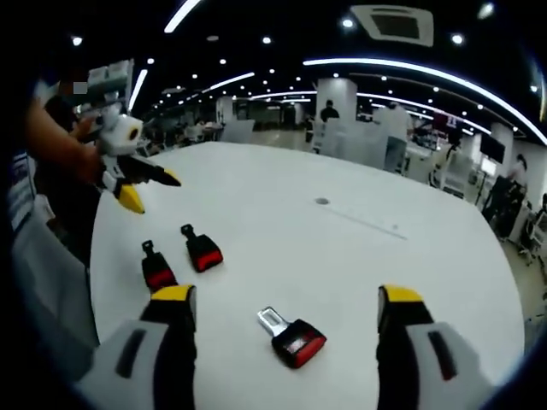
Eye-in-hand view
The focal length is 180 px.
1. Given the spot at [360, 103] and the spot at [401, 231], return the one farther from the camera.
The spot at [360, 103].
2. How far do you reckon the spot at [365, 212] is from the spot at [359, 175]? I need it in mm.
360 millimeters.
3. How far away from the viewer does the spot at [352, 79] sit? I need it in mm.
3773 millimeters.
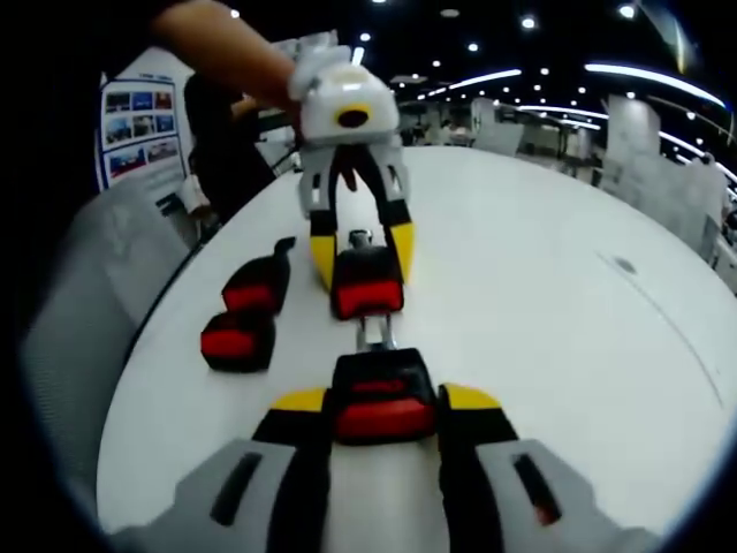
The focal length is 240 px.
4. Given the spot at [411, 335] and the spot at [425, 281], return the one farther from the camera.
The spot at [425, 281].
5. How far do you reckon the spot at [411, 335] is from the spot at [449, 234]? I need it in mm.
172 millimeters.
6. How far away from the viewer does the spot at [530, 221] sit? I need it in mm.
312 millimeters.
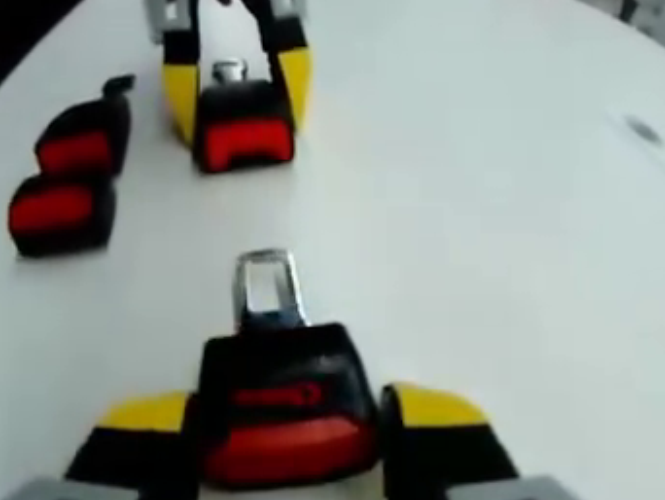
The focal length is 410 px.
7. Given the spot at [395, 26] and the spot at [455, 242], return the one farther from the camera.
The spot at [395, 26].
8. How far do you reckon the spot at [267, 0] is from the spot at [446, 430]? I need it in mm.
234 millimeters.
9. How far away from the viewer does the spot at [446, 430] sit? I need it in mm.
86 millimeters.
